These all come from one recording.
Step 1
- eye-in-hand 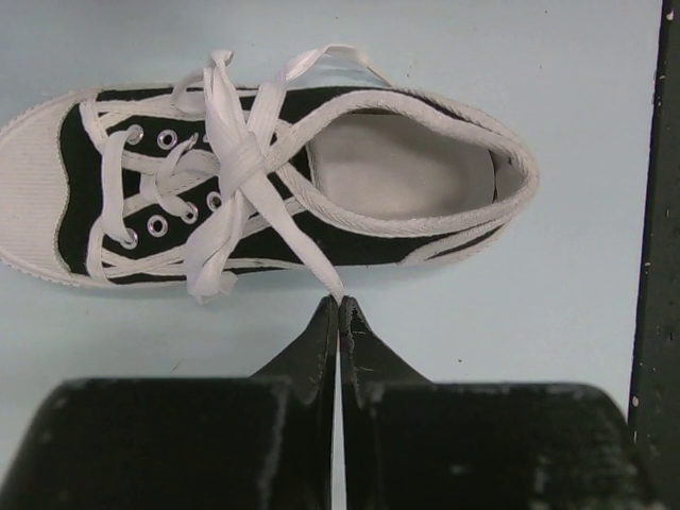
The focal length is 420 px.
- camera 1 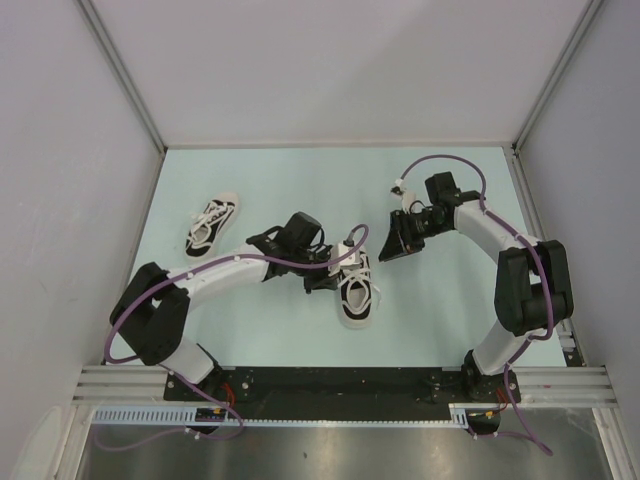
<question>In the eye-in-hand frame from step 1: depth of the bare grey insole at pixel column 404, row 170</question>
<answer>7.3 inches.</answer>
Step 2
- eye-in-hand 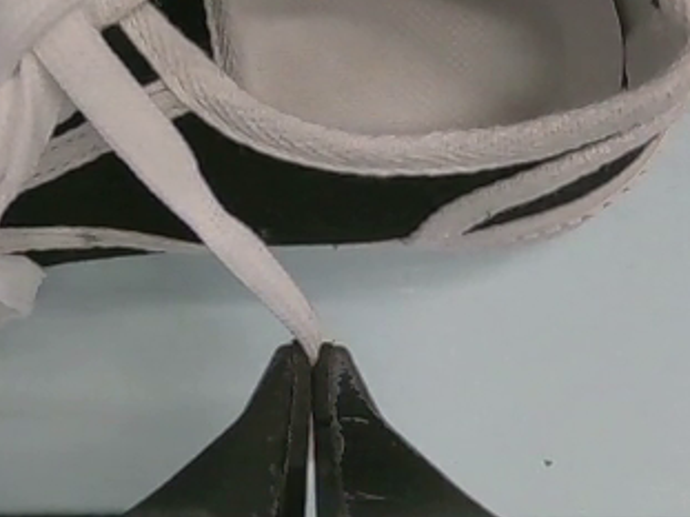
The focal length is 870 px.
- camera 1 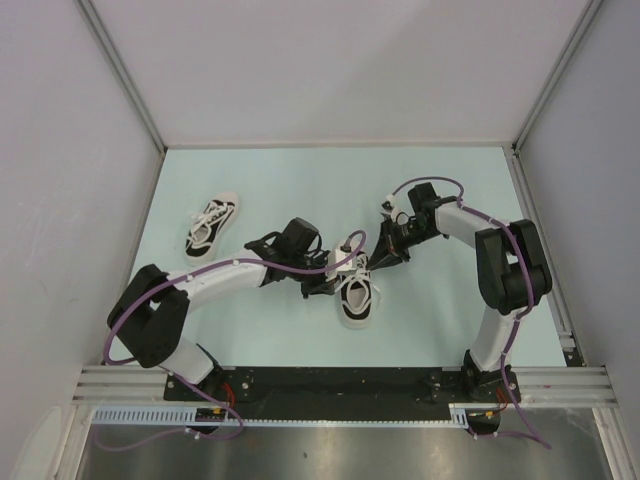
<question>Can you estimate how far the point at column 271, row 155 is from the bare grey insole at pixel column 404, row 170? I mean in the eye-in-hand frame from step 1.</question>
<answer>2.7 inches.</answer>
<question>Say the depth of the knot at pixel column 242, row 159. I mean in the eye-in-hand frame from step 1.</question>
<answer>5.0 inches.</answer>
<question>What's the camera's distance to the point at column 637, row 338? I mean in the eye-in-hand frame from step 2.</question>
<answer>8.6 inches.</answer>
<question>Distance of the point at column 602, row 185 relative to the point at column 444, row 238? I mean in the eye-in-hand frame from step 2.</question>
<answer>1.2 inches.</answer>
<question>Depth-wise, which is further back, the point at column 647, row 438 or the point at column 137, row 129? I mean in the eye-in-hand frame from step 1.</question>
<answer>The point at column 647, row 438.</answer>
